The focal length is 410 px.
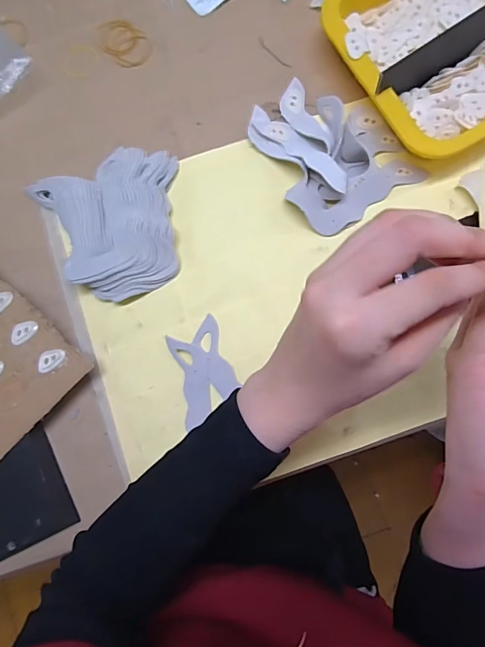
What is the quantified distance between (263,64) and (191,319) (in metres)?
0.273

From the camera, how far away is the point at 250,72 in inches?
16.47

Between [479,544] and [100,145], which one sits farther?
[100,145]

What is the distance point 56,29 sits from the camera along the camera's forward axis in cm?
42.9

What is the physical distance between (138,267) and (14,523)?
240 millimetres

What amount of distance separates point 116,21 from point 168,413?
41.1cm

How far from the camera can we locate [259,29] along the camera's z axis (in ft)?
1.386

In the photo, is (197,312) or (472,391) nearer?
(472,391)

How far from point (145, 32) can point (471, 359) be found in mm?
445

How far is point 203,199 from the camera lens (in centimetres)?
40.2

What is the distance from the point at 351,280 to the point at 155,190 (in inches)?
10.84

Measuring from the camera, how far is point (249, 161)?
40.4 centimetres

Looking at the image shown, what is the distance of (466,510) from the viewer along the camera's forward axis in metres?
0.235

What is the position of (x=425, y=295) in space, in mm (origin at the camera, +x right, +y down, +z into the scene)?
(77, -12, 171)

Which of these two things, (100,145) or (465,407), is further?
(100,145)

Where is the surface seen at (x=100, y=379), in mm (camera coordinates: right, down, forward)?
(-133, 52, 381)

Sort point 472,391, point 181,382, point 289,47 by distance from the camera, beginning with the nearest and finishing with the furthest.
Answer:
1. point 472,391
2. point 181,382
3. point 289,47

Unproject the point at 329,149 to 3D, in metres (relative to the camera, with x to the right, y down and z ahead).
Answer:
(0.081, -0.163, 0.381)

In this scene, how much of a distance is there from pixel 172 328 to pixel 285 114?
242 millimetres

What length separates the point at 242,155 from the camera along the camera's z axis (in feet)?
1.329

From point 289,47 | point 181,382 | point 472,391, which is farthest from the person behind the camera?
point 289,47

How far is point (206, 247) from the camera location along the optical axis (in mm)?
397

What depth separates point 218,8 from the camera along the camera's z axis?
0.427 metres
